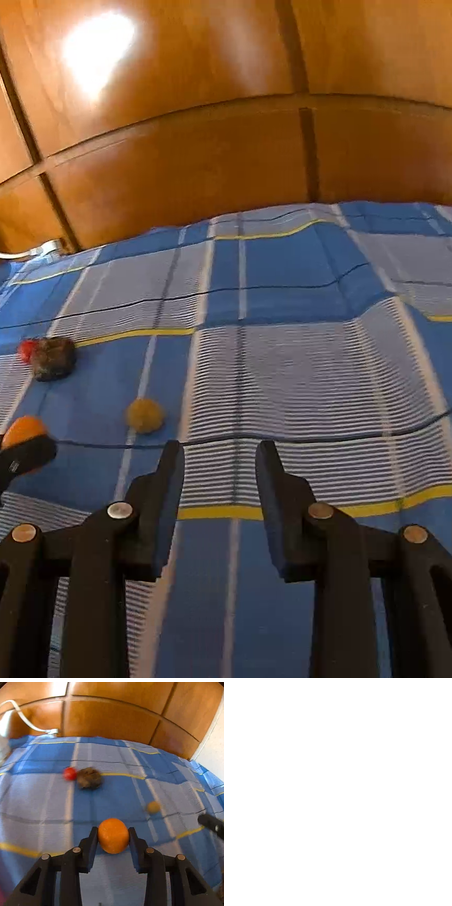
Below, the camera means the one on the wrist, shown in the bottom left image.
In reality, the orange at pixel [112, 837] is 3.2 cm wide.
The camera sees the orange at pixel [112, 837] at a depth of 10.1 cm.
